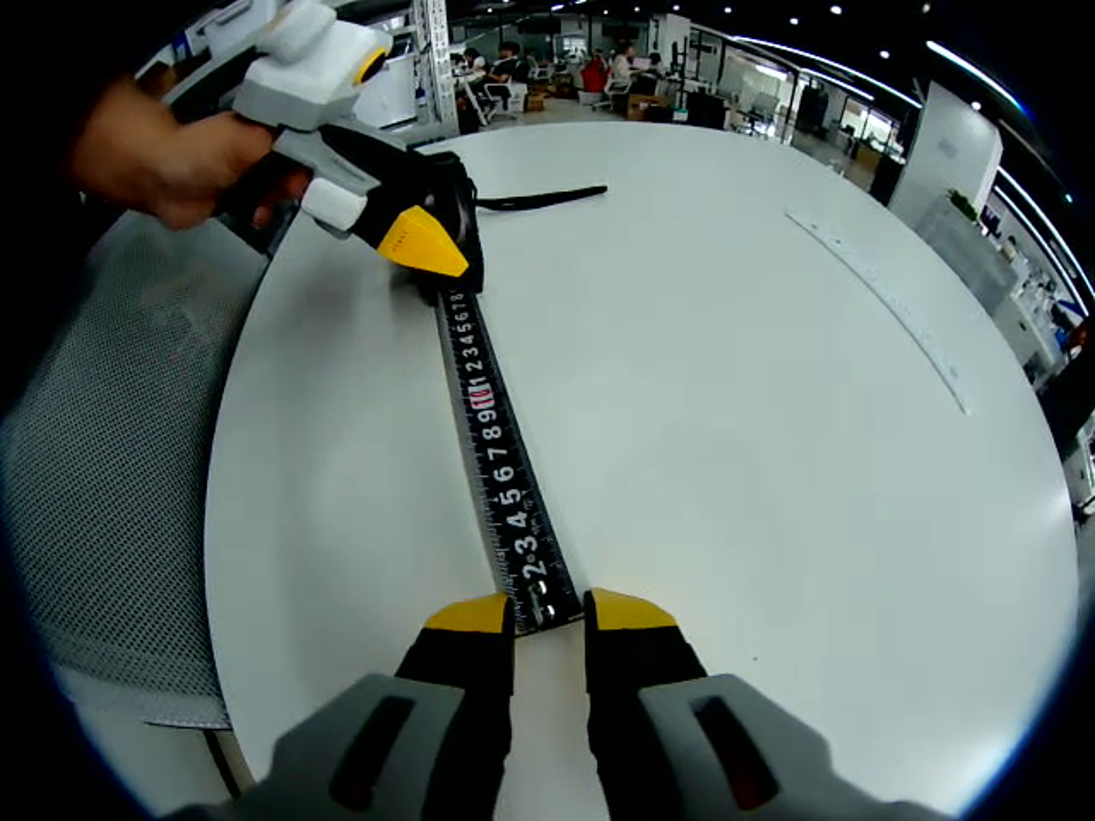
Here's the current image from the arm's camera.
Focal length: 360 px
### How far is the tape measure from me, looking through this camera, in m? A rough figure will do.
0.12 m

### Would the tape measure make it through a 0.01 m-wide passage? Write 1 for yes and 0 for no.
0

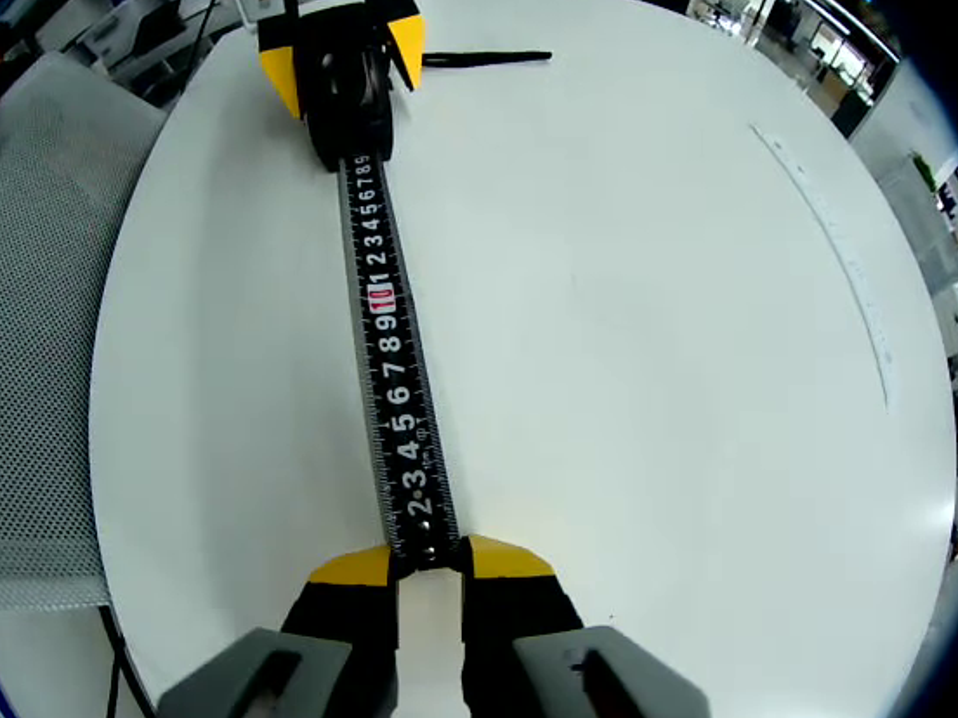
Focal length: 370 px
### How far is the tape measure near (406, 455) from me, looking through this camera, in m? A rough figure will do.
0.12 m

